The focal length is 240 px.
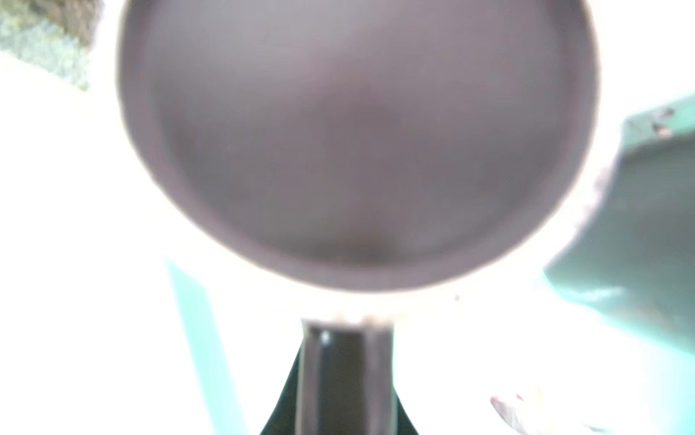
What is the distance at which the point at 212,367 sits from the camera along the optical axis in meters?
0.13

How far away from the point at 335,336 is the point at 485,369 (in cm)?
11.5

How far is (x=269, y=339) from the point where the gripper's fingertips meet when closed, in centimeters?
5.5

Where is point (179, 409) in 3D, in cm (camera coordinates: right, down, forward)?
(-8.8, 10.7, 13.6)

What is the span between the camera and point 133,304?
14.5cm

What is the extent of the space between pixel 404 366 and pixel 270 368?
7.0cm

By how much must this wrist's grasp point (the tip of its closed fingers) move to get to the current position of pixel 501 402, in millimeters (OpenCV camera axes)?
(81, 39, 25)

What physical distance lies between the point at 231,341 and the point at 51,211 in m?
0.14

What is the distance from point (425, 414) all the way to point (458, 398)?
0.02 meters

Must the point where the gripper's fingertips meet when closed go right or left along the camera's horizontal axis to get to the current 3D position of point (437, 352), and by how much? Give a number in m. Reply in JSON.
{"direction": "right", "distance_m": 0.052}

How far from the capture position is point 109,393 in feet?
0.46

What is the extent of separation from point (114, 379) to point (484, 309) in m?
0.21

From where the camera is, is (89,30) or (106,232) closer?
(89,30)

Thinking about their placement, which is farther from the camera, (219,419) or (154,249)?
(154,249)

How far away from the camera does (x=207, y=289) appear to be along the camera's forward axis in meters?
0.14

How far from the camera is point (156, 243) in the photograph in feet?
0.48

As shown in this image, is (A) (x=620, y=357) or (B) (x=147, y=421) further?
(B) (x=147, y=421)

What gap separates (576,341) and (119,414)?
0.25 m

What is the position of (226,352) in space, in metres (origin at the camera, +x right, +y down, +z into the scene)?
(-0.061, 0.075, 0.133)

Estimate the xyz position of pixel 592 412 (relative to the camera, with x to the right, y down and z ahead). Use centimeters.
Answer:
(12.0, 9.1, 11.5)

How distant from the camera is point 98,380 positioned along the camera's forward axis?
0.466ft

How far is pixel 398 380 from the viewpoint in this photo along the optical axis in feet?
0.41

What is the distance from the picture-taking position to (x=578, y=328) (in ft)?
0.39

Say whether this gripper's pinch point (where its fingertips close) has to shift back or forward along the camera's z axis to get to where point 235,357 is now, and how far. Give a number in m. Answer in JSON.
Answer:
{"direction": "forward", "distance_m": 0.039}

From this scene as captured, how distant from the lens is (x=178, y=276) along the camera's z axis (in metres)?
0.14
